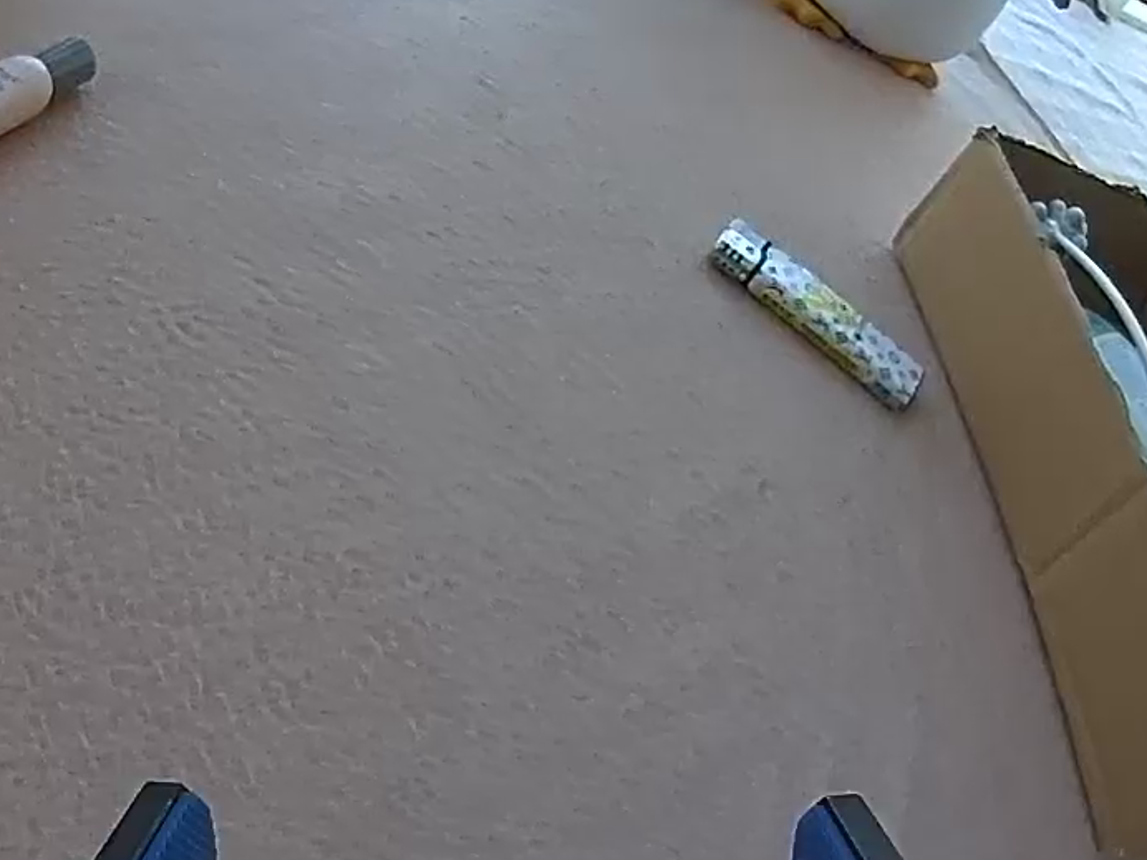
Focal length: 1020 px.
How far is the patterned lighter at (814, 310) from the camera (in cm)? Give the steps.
Actual size ≈ 8.2 cm
Edge pixels: (719, 233), (916, 393)
Size in pixels = √((916 − 719)² + (393 − 233)²) = 254 px
Depth = focal length × actual size ÷ size in pixels = 1020 × 8.2 ÷ 254 = 32.9 cm
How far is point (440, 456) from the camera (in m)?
0.243
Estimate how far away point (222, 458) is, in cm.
22.3
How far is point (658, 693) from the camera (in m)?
0.230
